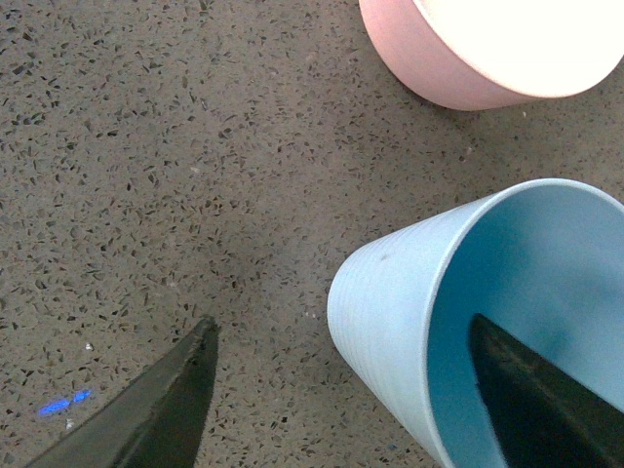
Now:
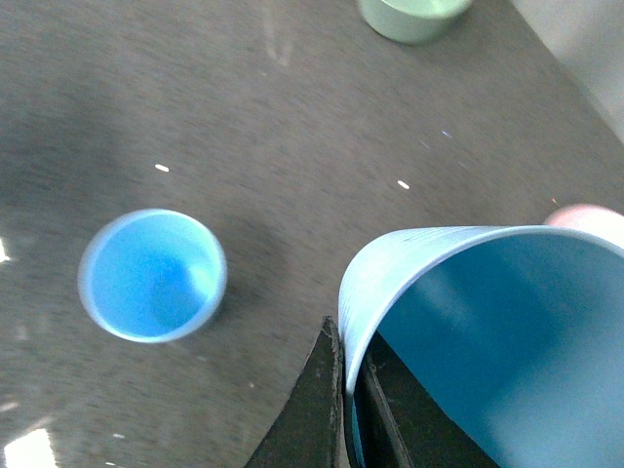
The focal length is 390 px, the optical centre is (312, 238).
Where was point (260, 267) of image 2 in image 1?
out of view
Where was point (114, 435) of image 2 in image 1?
out of view
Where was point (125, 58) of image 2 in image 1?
out of view
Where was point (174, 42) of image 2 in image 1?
out of view
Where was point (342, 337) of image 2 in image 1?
on the gripper
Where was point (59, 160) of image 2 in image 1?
out of view
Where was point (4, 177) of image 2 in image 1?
out of view
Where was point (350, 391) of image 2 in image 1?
on the gripper
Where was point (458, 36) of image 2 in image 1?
out of view
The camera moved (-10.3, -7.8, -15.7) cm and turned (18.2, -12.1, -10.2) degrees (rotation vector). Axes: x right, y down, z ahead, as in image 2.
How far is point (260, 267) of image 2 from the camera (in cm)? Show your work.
Same point in image 1: out of view, so can't triangulate
Depth by eye: about 31.2 cm
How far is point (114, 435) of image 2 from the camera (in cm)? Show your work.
Same point in image 1: out of view, so can't triangulate
Depth by eye: about 25.9 cm
